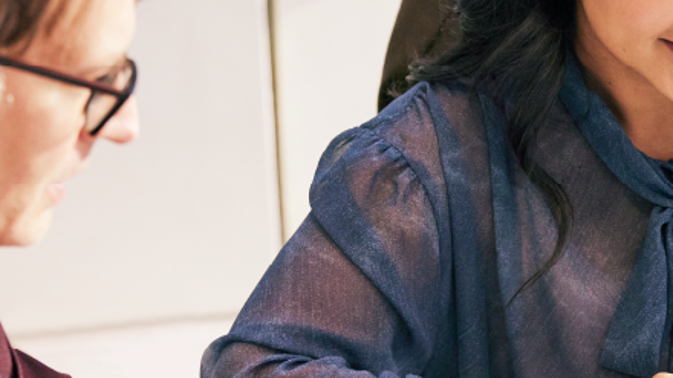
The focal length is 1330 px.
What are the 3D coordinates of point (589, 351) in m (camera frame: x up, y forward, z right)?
(-0.17, 1.40, 0.27)

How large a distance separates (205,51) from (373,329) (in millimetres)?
2089

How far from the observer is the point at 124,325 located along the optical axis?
3.48 meters

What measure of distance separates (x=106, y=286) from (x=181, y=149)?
405 mm

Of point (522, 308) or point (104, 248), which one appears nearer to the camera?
point (522, 308)

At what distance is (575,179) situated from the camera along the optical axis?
1.42 m

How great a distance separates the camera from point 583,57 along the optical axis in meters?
1.50

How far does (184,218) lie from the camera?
3.42 meters

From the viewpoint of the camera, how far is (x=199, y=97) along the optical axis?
11.0 feet

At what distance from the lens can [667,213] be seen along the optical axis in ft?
4.51

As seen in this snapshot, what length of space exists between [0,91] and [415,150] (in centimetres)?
70

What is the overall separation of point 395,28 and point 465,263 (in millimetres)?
487

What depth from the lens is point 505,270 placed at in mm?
1399

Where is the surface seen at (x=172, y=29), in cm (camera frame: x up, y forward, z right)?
(39, 331, -40)

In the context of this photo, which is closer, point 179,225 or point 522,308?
point 522,308

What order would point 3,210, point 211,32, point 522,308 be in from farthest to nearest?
point 211,32, point 522,308, point 3,210

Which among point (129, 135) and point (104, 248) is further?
point (104, 248)

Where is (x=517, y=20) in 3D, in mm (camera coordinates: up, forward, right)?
(191, 1494, 206)

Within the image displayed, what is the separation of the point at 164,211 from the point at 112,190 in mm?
140

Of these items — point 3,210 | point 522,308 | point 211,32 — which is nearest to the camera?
point 3,210

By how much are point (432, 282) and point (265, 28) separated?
2055mm

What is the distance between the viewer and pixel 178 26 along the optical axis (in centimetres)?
331

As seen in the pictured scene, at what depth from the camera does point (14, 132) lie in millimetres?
773
